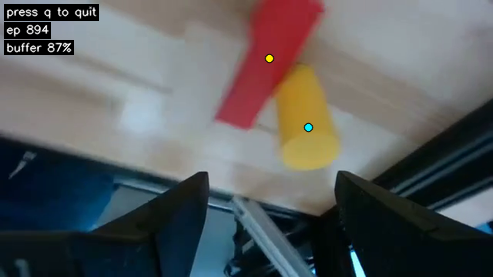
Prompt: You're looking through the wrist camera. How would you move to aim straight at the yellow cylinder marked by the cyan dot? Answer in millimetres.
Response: 19 mm to the right; 18 mm up.

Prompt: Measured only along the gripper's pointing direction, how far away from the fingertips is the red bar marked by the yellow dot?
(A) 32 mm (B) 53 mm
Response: (B)

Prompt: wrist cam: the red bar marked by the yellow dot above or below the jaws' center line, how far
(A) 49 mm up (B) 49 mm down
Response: (A)

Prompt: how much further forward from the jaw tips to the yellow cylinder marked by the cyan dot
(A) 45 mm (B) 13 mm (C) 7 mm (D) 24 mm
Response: (D)

